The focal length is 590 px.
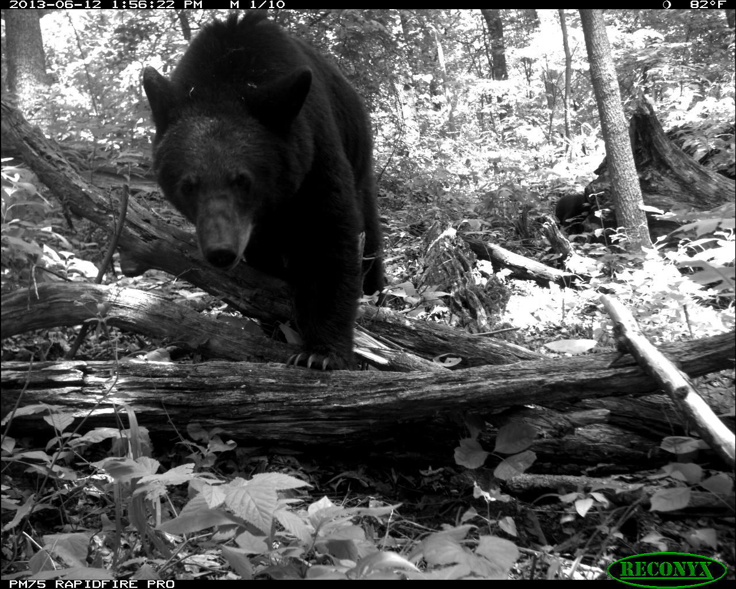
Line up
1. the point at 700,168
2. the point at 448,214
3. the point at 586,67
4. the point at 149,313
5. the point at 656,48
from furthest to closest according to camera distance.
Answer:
the point at 586,67 > the point at 448,214 > the point at 656,48 > the point at 149,313 > the point at 700,168

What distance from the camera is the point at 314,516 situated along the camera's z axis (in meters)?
2.04

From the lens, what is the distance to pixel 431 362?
12.4ft

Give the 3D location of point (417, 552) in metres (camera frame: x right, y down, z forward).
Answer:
(0.17, 0.90, 2.05)

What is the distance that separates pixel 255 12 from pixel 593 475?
145 inches

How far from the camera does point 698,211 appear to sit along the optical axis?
2875mm

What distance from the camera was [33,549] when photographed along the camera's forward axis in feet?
8.25

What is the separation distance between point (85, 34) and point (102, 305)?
34.1 feet

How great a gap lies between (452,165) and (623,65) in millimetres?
3596

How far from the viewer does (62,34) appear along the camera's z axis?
16.9m

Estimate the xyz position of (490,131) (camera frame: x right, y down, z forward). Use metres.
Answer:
(2.41, -3.22, 11.62)

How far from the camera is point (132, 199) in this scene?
4449 mm

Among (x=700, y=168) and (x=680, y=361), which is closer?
(x=680, y=361)

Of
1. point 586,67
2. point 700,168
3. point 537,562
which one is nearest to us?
point 537,562

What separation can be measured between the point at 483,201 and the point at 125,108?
5.68 metres

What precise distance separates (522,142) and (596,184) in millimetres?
5524

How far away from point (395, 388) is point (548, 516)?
3.01 ft

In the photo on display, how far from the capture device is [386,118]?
899 cm

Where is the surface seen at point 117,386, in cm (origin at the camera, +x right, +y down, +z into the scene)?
(-136, 50, 320)

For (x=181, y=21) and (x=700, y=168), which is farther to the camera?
(x=181, y=21)

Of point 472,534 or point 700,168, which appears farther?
point 700,168

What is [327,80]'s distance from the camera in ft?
16.5

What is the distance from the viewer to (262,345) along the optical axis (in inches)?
155
